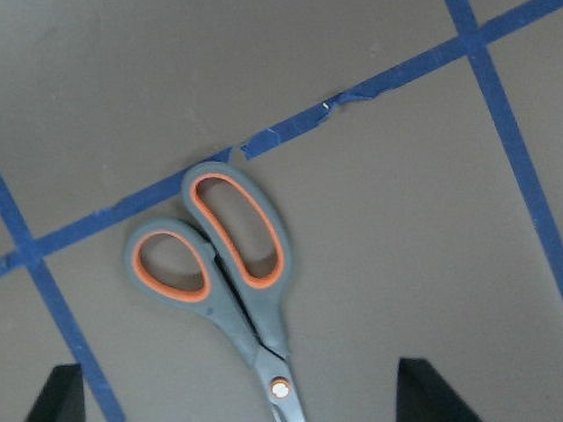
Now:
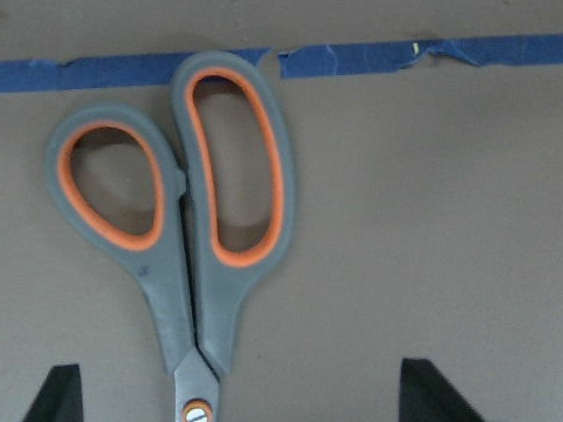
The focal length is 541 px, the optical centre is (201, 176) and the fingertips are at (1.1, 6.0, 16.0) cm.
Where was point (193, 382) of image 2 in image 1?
[269, 368]
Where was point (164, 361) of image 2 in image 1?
[245, 361]
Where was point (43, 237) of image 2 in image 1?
[142, 312]
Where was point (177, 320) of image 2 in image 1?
[243, 333]
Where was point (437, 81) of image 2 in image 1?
[349, 121]
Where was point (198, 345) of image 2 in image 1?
[262, 344]
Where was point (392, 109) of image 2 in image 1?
[327, 149]
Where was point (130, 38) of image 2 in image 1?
[146, 175]
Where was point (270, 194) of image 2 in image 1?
[269, 234]
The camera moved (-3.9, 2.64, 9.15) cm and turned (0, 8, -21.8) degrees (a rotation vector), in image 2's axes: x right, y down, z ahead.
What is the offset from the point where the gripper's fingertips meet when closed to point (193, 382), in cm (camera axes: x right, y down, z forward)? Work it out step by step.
In image 1: (269, 368)
Lens distortion: small
Corrected for the turn = (269, 368) rotated by (0, -8, 21.8) degrees = (119, 366)
Disparity in x = 119 - 193 = -74 px
Pixels from centre = 119 - 201 = -82 px
Depth = (focal length * move right - pixels from centre * move ahead) / disparity = (541 * (-3.9) - (-82) * 9.15) / (-74) = (-2109.9 - (-750.3)) / (-74) = -1359.6 / (-74) = 18.4 cm
Right of the camera = (x - centre x) * depth / focal length = (193 - 201) * 18.4 / 541 = -0.3 cm
Down from the camera = (y - centre y) * depth / focal length = (382 - 176) * 18.4 / 541 = 7.0 cm
From the fingertips = (right, down, depth) - fingertips = (-0.3, 7.0, 18.4) - (1.1, 6.0, 16.0) = (-1.4, 1.0, 2.4) cm
Between the fingers? no
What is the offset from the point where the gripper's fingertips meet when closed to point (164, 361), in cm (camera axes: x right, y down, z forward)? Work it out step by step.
In image 1: (245, 361)
Lens distortion: small
Corrected for the turn = (245, 361) rotated by (0, -8, 21.8) degrees = (99, 351)
Disparity in x = 99 - 164 = -65 px
Pixels from centre = 99 - 201 = -102 px
Depth = (focal length * move right - pixels from centre * move ahead) / disparity = (541 * (-3.9) - (-102) * 9.15) / (-65) = (-2109.9 - (-933.3)) / (-65) = -1176.6 / (-65) = 18.1 cm
Right of the camera = (x - centre x) * depth / focal length = (164 - 201) * 18.1 / 541 = -1.2 cm
Down from the camera = (y - centre y) * depth / focal length = (361 - 176) * 18.1 / 541 = 6.2 cm
From the fingertips = (right, down, depth) - fingertips = (-1.2, 6.2, 18.1) - (1.1, 6.0, 16.0) = (-2.3, 0.2, 2.1) cm
Between the fingers? no
